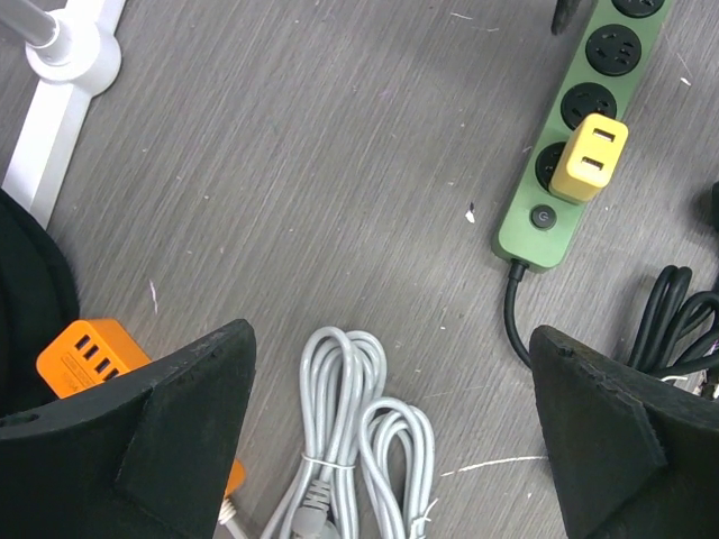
Query: Which way, up or down in the image, would the orange charger have to slide to end up at the yellow plug?
Result: Up
Query: Against the green power strip, is the orange charger positioned right or left in this shot?
Result: Left
Query: From the green power strip seen at [543, 218] to the yellow plug seen at [595, 145]: what is the 3D move in camera-relative left/right, up/down and forward/back?
Result: Right 1.7 centimeters, up 3.6 centimeters, back 4.4 centimeters
